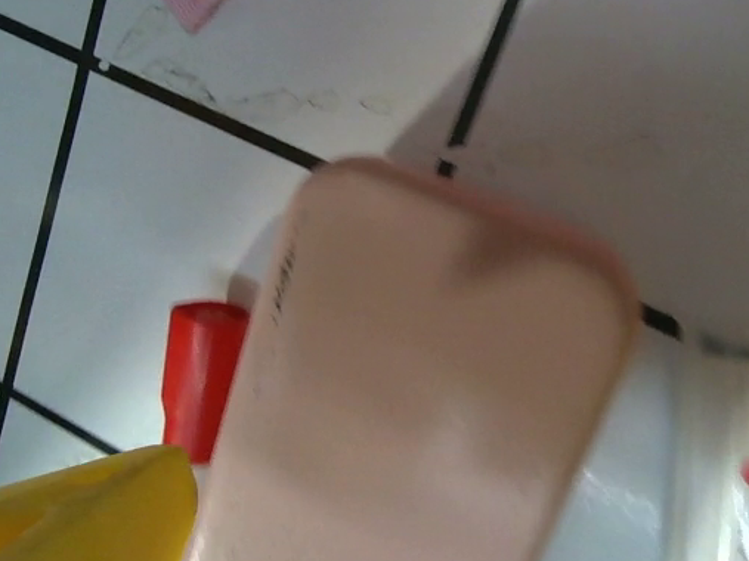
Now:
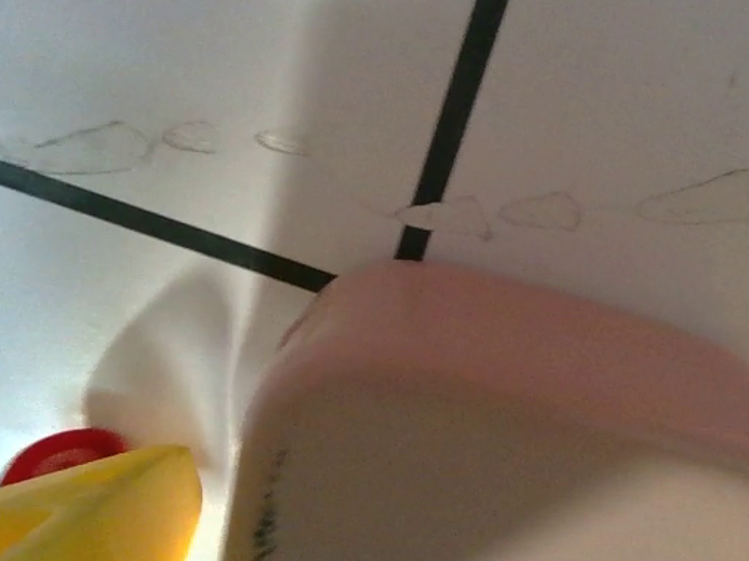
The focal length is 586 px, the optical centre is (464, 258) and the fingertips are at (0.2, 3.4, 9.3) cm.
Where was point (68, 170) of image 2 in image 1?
[249, 117]
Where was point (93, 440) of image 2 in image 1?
[230, 310]
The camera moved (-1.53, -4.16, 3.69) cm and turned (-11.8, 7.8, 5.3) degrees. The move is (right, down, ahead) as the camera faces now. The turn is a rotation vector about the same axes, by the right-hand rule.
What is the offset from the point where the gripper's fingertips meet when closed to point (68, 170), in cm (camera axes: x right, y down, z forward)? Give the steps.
In image 1: (249, 117)
Lens distortion: small
Without the rotation = (249, 117) rotated by (11.8, -7.8, -5.3) degrees = (112, -6)
Shift in y = -6 - 170 = -176 px
Pixels from centre = -6 - 258 = -264 px
Depth = (focal length * move down - pixels from centre * move ahead) / shift = (586 * (-4.16) - (-264) * 3.69) / (-176) = (-2437.76 - (-974.16)) / (-176) = -1463.6 / (-176) = 8.3 cm
Right of the camera = (x - centre x) * depth / focal length = (68 - 464) * 8.3 / 586 = -5.6 cm
Down from the camera = (y - centre y) * depth / focal length = (170 - 258) * 8.3 / 586 = -1.2 cm
Offset = (right, down, depth) - fingertips = (-5.6, -1.2, 8.3) - (0.2, 3.4, 9.3) = (-5.8, -4.6, -1.0) cm
Between the fingers? no
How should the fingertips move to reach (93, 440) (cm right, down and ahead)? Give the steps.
In image 1: (230, 310)
Lens distortion: small
Without the rotation = (230, 310) rotated by (11.8, -7.8, -5.3) degrees = (132, 215)
Shift in y = 215 - 440 = -225 px
Pixels from centre = 215 - 258 = -43 px
Depth = (focal length * move down - pixels from centre * move ahead) / shift = (586 * (-4.16) - (-43) * 3.69) / (-225) = (-2437.76 - (-158.67)) / (-225) = -2279.09 / (-225) = 10.1 cm
Right of the camera = (x - centre x) * depth / focal length = (93 - 464) * 10.1 / 586 = -6.4 cm
Down from the camera = (y - centre y) * depth / focal length = (440 - 258) * 10.1 / 586 = 3.1 cm
Offset = (right, down, depth) - fingertips = (-6.4, 3.1, 10.1) - (0.2, 3.4, 9.3) = (-6.6, -0.3, 0.8) cm
Between the fingers? no
